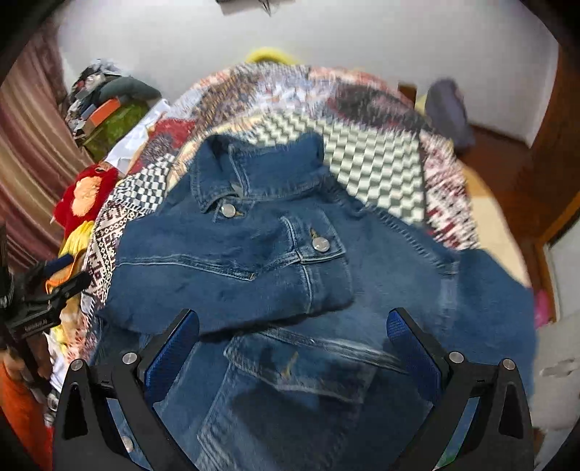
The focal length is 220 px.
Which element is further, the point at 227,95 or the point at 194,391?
the point at 227,95

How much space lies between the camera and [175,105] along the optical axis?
528mm

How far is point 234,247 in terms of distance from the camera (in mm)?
251

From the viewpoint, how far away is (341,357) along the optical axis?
0.176m

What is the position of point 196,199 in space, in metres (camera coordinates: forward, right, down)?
(0.280, -0.130, -0.062)

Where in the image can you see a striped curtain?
[29,152]

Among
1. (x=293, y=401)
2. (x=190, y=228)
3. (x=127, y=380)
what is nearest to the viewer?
(x=127, y=380)

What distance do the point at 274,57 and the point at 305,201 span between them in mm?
1330

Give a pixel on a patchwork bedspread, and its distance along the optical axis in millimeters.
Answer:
[377,159], 295 millimeters

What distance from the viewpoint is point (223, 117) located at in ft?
1.559

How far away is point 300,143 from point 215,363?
0.275m

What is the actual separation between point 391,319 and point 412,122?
405 millimetres

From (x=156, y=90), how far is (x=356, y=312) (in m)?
1.946

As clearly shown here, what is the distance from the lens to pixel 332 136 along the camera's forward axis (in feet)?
1.077

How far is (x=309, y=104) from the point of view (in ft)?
1.238

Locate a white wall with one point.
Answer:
[326,40]

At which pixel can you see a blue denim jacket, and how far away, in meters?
(276,254), 0.234 meters

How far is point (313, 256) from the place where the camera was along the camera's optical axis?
0.712 ft

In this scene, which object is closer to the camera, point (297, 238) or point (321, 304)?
point (321, 304)

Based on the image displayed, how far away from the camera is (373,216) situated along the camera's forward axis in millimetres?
237

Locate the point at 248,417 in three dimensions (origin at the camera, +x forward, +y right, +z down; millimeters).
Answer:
(148, -38, 150)
